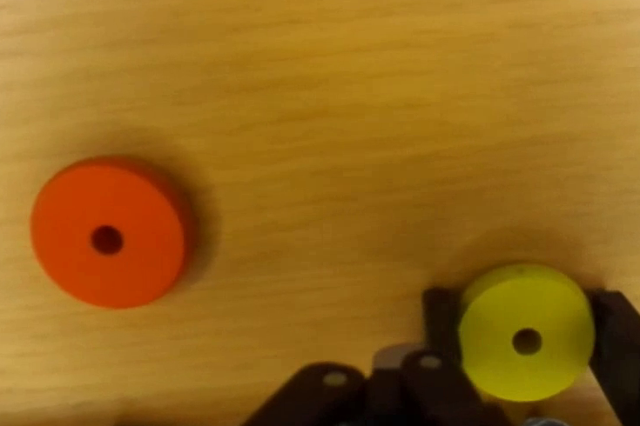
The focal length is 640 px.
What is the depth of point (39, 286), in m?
0.16
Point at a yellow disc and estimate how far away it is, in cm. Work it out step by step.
Position in the image: (528, 315)
Opposite edges: (525, 263), (525, 402)
Span in pixels = 402 - 263 = 139 px
Actual span ≈ 3.7 cm
Depth = focal length × actual span / span in pixels = 640 × 3.7 / 139 = 17.0 cm
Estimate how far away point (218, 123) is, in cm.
15.4
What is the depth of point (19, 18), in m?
0.14
